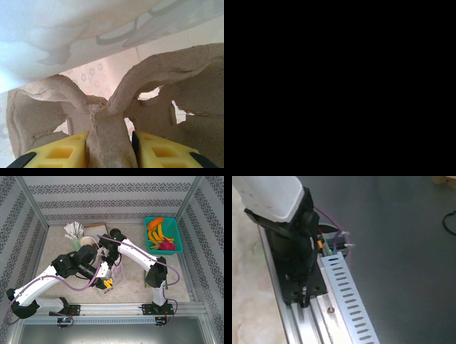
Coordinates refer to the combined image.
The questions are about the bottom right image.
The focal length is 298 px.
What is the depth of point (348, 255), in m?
0.529
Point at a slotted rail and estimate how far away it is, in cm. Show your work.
Position in the image: (351, 313)
Edges: (344, 322), (366, 313)
Span in the image = √((366 - 344)² + (322 - 313)²) = 24 px
Actual span ≈ 3.8 cm
Distance from the camera = focal length × actual span / span in the image = 298 × 3.8 / 24 = 47.2 cm
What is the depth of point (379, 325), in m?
0.462
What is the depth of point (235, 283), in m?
0.467
